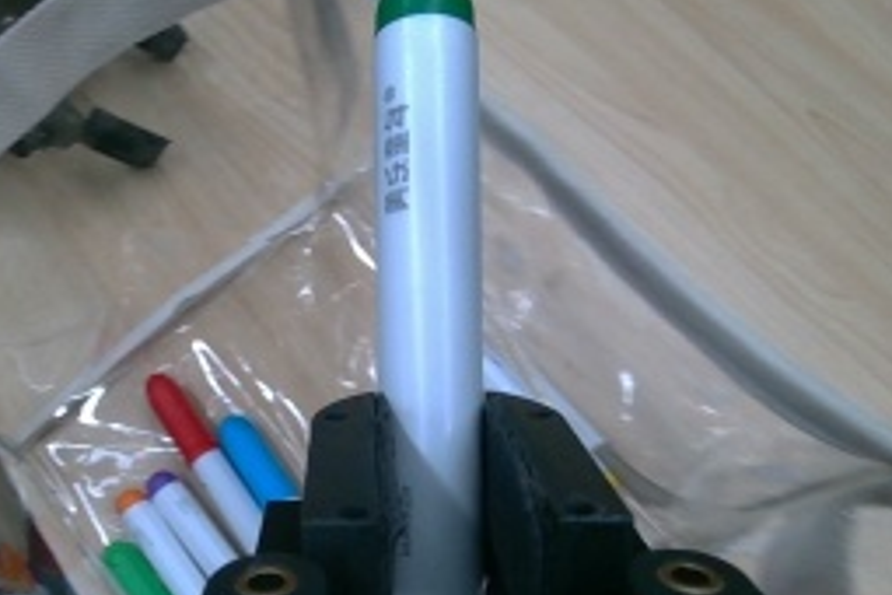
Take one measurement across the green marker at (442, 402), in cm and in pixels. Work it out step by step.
True size ~ 1.4 cm
Opposite edges: (390, 402), (480, 402)
Apparent size = 480 - 390 = 90 px
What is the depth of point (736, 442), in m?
0.325
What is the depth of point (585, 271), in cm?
35.5
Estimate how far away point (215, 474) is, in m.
0.324
